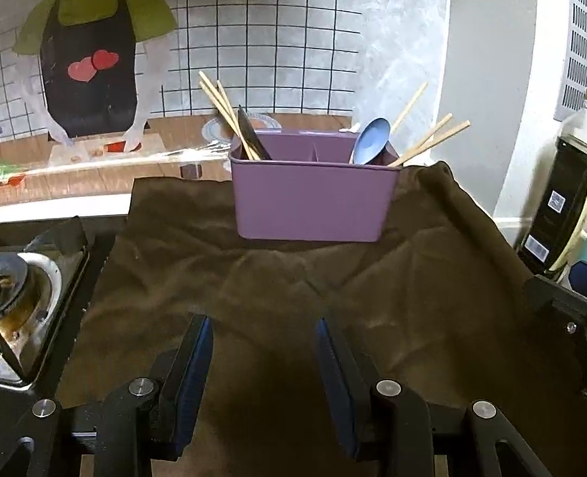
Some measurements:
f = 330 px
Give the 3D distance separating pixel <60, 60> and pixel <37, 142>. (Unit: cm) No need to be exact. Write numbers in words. fifteen centimetres
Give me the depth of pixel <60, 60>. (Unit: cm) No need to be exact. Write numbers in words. thirty-five centimetres
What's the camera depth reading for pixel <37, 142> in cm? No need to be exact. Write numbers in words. forty-one centimetres
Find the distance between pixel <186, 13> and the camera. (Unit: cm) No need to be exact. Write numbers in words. thirty-six centimetres
